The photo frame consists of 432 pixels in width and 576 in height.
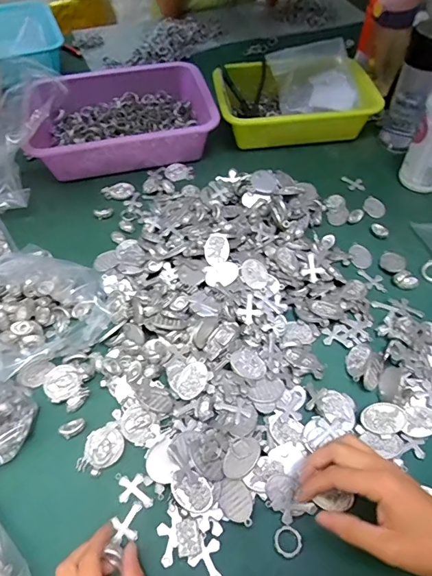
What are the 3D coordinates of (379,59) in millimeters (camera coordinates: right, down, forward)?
(324, -454, 805)

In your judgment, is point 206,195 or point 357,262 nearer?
point 357,262

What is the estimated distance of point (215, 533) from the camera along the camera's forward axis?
36.2cm

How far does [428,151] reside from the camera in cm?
59.7

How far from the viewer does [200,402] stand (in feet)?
1.384

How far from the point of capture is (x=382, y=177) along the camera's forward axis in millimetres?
663

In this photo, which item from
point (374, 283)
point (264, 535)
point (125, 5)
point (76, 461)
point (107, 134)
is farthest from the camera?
point (125, 5)

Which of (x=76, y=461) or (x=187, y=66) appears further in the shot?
(x=187, y=66)

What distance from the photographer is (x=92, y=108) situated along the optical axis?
28.69 inches

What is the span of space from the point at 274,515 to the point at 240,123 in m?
0.555

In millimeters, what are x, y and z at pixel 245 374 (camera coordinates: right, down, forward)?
(31, 93, 433)

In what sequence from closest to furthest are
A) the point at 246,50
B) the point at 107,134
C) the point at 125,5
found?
1. the point at 107,134
2. the point at 246,50
3. the point at 125,5

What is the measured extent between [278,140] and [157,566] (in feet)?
2.031

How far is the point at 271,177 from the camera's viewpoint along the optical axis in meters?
0.611

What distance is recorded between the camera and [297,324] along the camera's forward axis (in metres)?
0.494

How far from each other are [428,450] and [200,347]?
0.255 m

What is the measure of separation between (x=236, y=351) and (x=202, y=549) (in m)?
0.186

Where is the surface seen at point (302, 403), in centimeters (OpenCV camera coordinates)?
(9.2, 12.3, 43.2)

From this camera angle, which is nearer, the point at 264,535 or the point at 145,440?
the point at 264,535

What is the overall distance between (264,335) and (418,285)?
221 millimetres

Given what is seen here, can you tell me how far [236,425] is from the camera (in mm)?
410

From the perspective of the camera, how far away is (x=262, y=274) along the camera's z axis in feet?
1.612

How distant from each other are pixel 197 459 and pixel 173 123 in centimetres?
55.2
